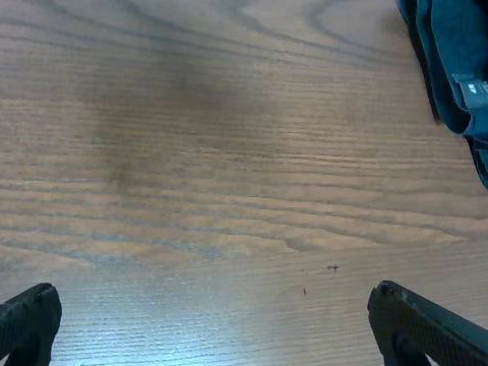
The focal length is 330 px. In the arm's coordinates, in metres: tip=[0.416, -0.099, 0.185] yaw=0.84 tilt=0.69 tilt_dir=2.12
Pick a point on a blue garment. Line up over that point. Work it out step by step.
Blue garment: pixel (474, 36)
Where the gripper would land: (161, 267)
Offset right in the picture ≈ 0.311 m
Offset up in the picture ≈ 0.239 m
Picture right, in the arm's axes = (cos(yaw), sin(yaw)) = (cos(0.84), sin(0.84)) = (0.667, 0.745)
Picture up, in the arm's axes = (-sin(yaw), cos(yaw)) = (-0.745, 0.667)
Move = offset right · picture right + offset up · picture up = 0.311 · (0.667, 0.745) + 0.239 · (-0.745, 0.667) = (0.029, 0.391) m
New position = tip + move = (0.416, -0.099) + (0.029, 0.391) = (0.445, 0.292) m
Distance to move = √(0.029² + 0.391²) = 0.392 m
Lined up before moving (within 0.02 m)? 0.392 ≥ 0.02, so no
